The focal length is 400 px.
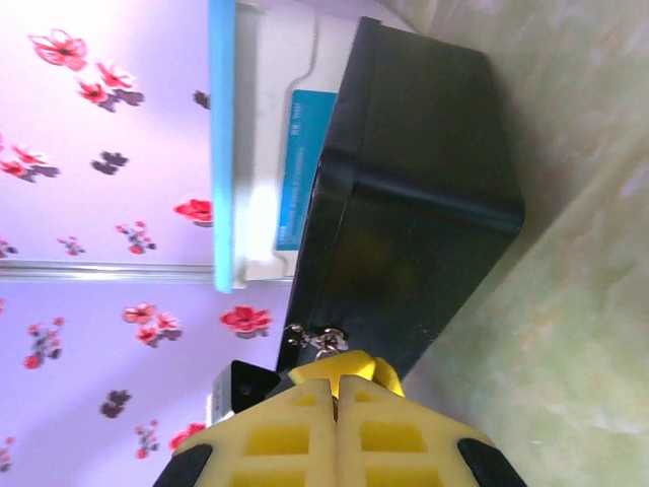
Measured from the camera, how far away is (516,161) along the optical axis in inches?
9.04

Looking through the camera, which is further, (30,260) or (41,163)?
(30,260)

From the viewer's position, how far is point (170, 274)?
960 millimetres

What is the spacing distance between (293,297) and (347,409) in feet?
0.463

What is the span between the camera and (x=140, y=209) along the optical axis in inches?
31.92

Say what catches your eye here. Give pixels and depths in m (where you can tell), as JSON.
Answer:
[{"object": "latch", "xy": [314, 338], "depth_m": 0.238}, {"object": "key", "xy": [340, 367]}]

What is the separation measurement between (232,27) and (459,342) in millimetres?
279

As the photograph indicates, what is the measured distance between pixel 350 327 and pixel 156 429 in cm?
71.5

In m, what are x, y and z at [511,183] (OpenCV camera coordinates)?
(0.080, -0.027, 0.171)

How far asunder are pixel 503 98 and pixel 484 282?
0.116m

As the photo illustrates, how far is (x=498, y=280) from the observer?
243 mm

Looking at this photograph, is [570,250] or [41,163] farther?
[41,163]

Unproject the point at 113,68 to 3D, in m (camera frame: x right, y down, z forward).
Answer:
(-0.318, -0.261, 0.580)

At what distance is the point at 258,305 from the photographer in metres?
0.971

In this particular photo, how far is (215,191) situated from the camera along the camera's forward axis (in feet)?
1.217

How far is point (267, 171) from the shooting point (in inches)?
15.23

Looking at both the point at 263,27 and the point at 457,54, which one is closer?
the point at 457,54

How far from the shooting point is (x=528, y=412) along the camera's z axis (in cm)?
21.2
